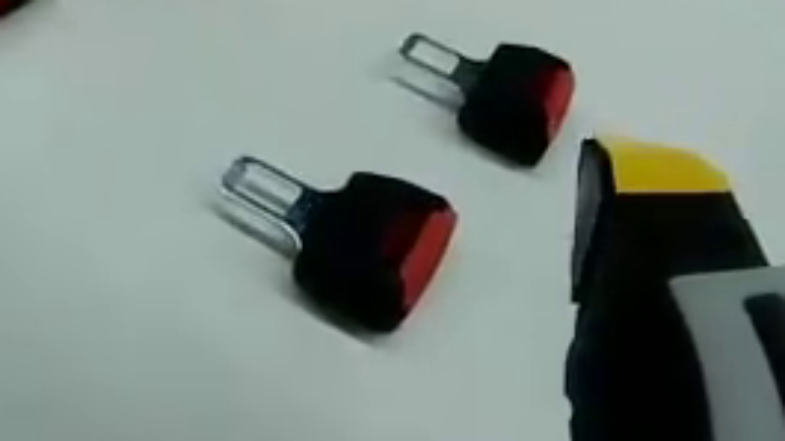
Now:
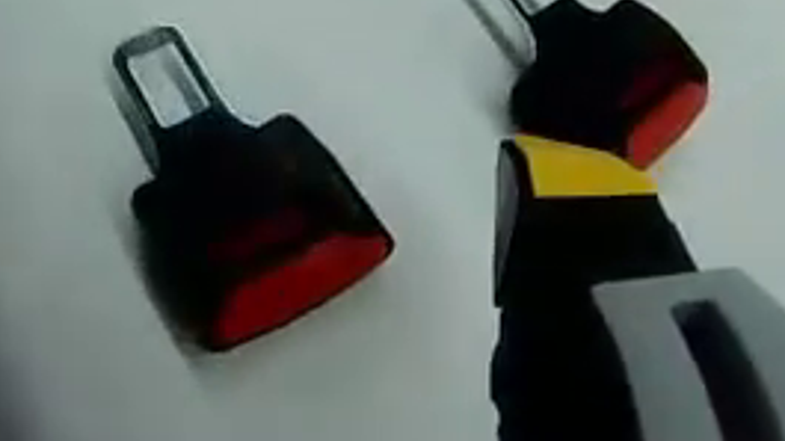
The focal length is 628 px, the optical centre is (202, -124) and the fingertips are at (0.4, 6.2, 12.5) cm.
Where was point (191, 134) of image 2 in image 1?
[311, 203]
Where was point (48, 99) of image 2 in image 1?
[174, 242]
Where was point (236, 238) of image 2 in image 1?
[382, 243]
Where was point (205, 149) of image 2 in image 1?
[324, 209]
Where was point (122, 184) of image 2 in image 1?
[273, 265]
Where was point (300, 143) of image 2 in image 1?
[372, 183]
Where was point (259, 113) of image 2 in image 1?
[335, 181]
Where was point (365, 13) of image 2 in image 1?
[346, 110]
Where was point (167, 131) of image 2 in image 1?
[293, 210]
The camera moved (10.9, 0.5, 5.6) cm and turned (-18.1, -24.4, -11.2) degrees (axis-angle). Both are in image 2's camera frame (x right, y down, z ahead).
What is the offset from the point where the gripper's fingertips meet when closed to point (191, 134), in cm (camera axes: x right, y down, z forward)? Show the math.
Match in image 1: (311, 203)
Lens distortion: large, but it mostly cancels out here
With the camera's turn undone = (311, 203) rotated by (18.1, 24.4, 11.2) degrees = (541, 50)
Disparity in x = 541 - 191 = 350 px
Pixels from centre = 541 - 202 = 339 px
Depth = (focal length × move right - pixels from centre × move ahead) / disparity = (628 × 10.9 - 339 × 5.6) / 350 = (6845.2 - 1898.4) / 350 = 4946.8 / 350 = 14.1 cm
Right of the camera ≈ -0.3 cm
Down from the camera ≈ 6.2 cm
Offset = (right, down, depth) - fingertips = (-0.3, 6.2, 14.1) - (0.4, 6.2, 12.5) = (-0.7, 0.0, 1.6) cm
Between the fingers? no
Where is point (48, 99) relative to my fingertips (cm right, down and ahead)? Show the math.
Match in image 1: (174, 242)
Lens distortion: large, but it mostly cancels out here
With the camera's turn undone = (174, 242) rotated by (18.1, 24.4, 11.2) degrees = (391, 35)
Disparity in x = 391 - 48 = 343 px
Pixels from centre = 391 - 202 = 189 px
Depth = (focal length × move right - pixels from centre × move ahead) / disparity = (628 × 10.9 - 189 × 5.6) / 343 = (6845.2 - 1058.4) / 343 = 5786.8 / 343 = 16.9 cm
Right of the camera ≈ -4.4 cm
Down from the camera ≈ 6.4 cm
Offset = (right, down, depth) - fingertips = (-4.4, 6.4, 16.9) - (0.4, 6.2, 12.5) = (-4.8, 0.2, 4.4) cm
Between the fingers? no
